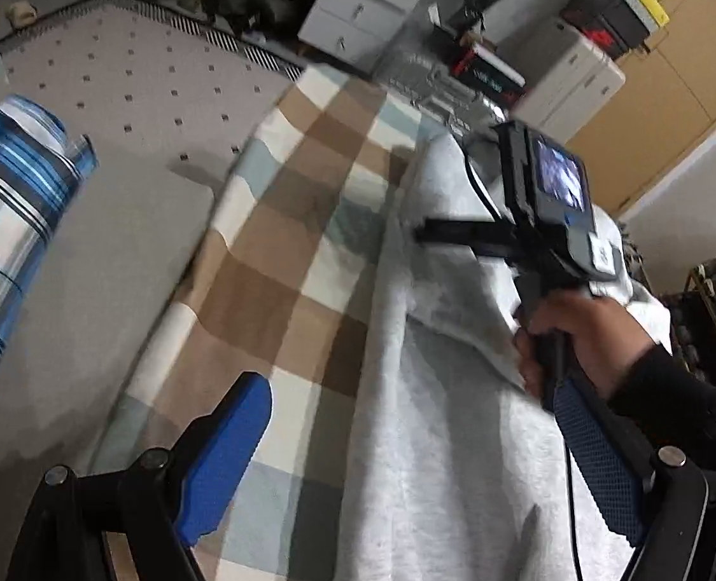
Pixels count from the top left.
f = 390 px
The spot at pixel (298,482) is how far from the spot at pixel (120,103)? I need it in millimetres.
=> 1048 millimetres
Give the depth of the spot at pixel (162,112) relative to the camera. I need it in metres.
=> Its depth is about 0.882 metres.
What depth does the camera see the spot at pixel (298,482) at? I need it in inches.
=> Close to 8.1 inches.
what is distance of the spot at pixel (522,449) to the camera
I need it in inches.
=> Estimated at 11.4 inches.
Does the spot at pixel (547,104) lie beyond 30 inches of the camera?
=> Yes.
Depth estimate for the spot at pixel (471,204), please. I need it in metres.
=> It's about 0.399 metres away.
